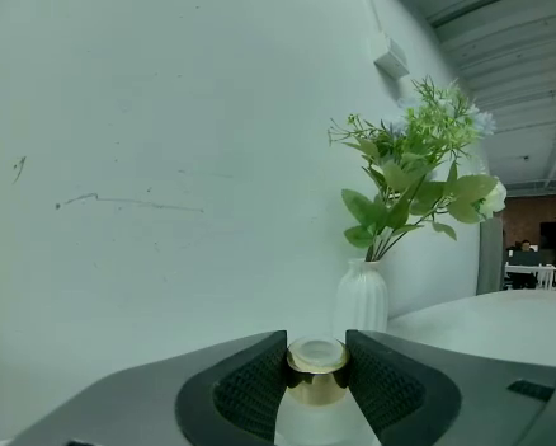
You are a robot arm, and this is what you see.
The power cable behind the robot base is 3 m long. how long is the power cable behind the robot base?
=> 3 m
Depth reading at the surface at (316, 76)? Report lengths in centimetres.
=> 26.8
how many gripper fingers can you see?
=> There are two gripper fingers.
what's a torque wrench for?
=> It tightens a bolt or nut to a set torque.
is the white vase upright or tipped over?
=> Upright
how far the surface at (345, 310) from the surface at (193, 346)
Report lengths in centimetres.
=> 16.8
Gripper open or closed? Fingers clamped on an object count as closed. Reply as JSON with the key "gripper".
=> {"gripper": "closed"}
How far off is the vase at (361, 297) from whoever took this picture? Report lengths in centimetres.
=> 17.9
How far is the vase at (361, 297) to the surface at (316, 76)? Report lengths in centimetres.
=> 33.0
